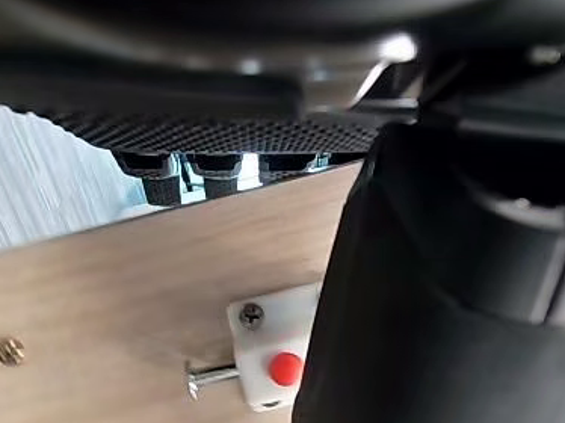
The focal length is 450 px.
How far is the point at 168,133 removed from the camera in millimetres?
80

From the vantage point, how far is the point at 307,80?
2.05 inches

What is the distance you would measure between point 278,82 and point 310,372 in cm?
4.1

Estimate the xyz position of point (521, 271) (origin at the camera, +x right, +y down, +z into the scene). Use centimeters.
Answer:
(2.4, 0.6, 4.6)

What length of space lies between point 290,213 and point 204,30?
0.074 metres

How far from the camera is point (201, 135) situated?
0.081 metres

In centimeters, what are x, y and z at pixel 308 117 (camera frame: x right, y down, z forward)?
(0.4, -1.3, 6.8)

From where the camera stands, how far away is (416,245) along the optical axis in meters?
0.050

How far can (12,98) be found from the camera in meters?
0.060

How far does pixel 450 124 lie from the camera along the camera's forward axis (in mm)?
52

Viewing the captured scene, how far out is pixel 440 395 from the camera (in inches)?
1.99

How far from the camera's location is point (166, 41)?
48 millimetres

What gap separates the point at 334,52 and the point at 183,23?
0.60 inches

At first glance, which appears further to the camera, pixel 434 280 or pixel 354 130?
pixel 354 130

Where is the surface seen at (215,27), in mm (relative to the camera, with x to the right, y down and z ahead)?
(-7, -18, 47)

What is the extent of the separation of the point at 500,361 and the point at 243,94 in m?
0.041

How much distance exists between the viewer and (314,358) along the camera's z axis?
0.216ft

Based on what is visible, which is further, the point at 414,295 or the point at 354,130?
the point at 354,130
